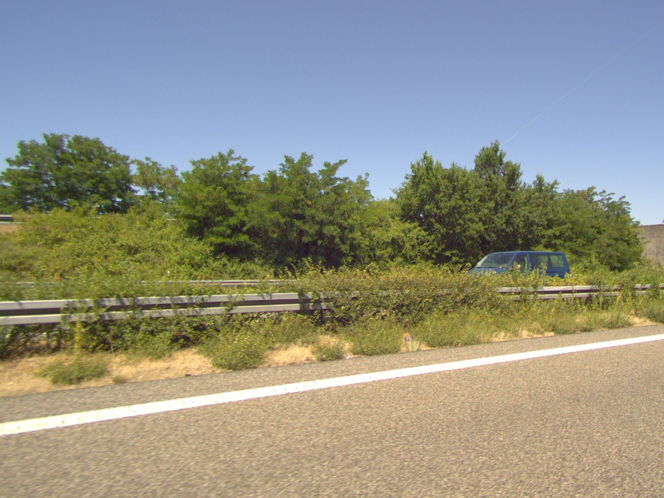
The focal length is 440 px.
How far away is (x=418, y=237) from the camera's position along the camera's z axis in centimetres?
3965

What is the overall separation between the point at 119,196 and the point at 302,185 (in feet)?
81.9

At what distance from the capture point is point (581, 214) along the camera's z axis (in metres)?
46.7

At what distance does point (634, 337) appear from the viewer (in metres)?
7.96

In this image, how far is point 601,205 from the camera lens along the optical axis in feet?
191

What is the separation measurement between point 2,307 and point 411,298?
21.5 ft

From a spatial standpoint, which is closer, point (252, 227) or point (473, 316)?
point (473, 316)

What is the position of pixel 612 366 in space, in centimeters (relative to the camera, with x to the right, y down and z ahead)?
(386, 156, 581)

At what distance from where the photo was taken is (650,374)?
544 cm

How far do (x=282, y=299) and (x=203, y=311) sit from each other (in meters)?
1.35

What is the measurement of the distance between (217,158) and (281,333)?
28.9 meters

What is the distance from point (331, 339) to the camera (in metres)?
6.88

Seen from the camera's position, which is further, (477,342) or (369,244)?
(369,244)

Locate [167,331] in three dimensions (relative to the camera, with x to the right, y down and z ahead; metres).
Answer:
(-2.45, 1.20, 6.68)

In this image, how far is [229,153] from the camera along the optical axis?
33627 mm

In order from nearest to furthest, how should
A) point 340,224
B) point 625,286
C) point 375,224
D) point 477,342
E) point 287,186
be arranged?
1. point 477,342
2. point 625,286
3. point 287,186
4. point 340,224
5. point 375,224

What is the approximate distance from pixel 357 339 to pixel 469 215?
36788mm

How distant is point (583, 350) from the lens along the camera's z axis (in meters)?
6.74

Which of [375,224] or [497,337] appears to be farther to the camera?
[375,224]

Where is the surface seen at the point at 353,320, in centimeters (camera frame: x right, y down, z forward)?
(42, 126, 800)

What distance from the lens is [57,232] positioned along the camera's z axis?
30.2 metres

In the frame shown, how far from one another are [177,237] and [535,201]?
39.7m

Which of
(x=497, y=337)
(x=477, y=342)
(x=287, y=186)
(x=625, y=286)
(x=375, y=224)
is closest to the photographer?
(x=477, y=342)
